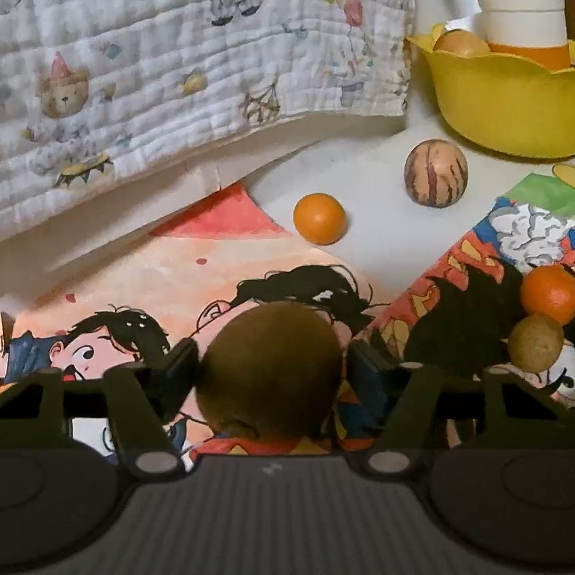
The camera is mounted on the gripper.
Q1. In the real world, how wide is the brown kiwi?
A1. approx. 5.3 centimetres

